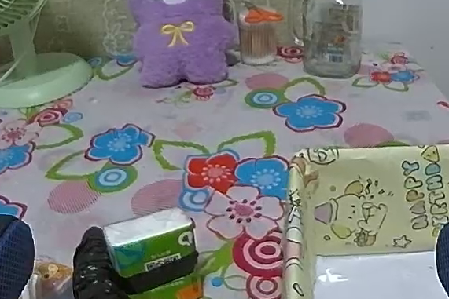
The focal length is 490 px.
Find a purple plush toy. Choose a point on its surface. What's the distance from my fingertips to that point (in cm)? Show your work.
Where the fingertips would meet: at (238, 215), depth ≈ 12.9 cm
Purple plush toy: at (183, 34), depth ≈ 64.2 cm
Ahead = object depth - fingertip depth = 64.2 - 12.9 = 51.3 cm
Right of the fingertips ≈ -6.9 cm
Down from the fingertips ≈ -9.9 cm
Distance = sqrt(ahead^2 + right^2 + down^2) = sqrt(51.3^2 + (-6.9)^2 + (-9.9)^2) = 52.7 cm
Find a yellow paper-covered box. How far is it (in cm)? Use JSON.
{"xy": [388, 197], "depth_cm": 30.2}
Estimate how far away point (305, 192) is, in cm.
28.7
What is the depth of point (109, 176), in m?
0.465
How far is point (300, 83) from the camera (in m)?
0.644
